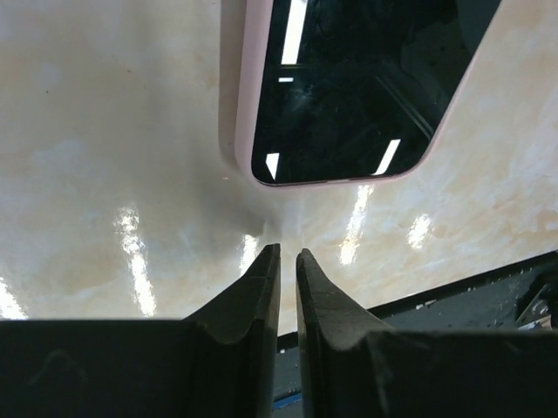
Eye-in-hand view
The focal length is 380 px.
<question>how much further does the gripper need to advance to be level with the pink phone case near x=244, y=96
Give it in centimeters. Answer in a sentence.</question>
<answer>The pink phone case near x=244, y=96 lies ahead of the gripper tips, along the gripper axis, by 1.2 centimeters.</answer>
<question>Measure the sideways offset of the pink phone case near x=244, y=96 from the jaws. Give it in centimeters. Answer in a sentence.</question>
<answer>With respect to the gripper tips, the lateral displacement of the pink phone case near x=244, y=96 is 1.2 centimeters left.</answer>
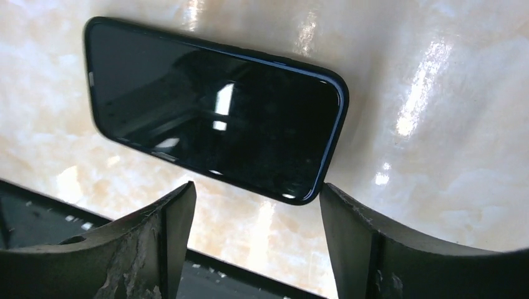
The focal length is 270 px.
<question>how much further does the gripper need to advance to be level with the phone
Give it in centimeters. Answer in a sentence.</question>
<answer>The phone lies ahead of the gripper tips, along the gripper axis, by 3.4 centimeters.</answer>
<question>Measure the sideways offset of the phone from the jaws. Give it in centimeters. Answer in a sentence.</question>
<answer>With respect to the gripper tips, the lateral displacement of the phone is 2.5 centimeters left.</answer>
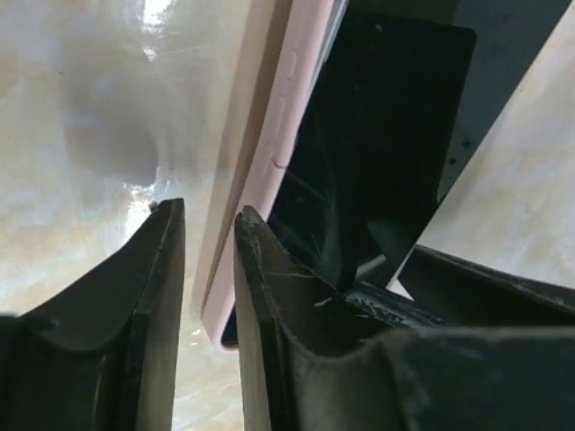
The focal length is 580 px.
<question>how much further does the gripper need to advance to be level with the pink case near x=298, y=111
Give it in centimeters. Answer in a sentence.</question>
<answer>The pink case near x=298, y=111 lies ahead of the gripper tips, along the gripper axis, by 1.4 centimeters.</answer>
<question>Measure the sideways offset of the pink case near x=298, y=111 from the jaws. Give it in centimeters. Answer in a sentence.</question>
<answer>With respect to the gripper tips, the lateral displacement of the pink case near x=298, y=111 is 2.2 centimeters right.</answer>
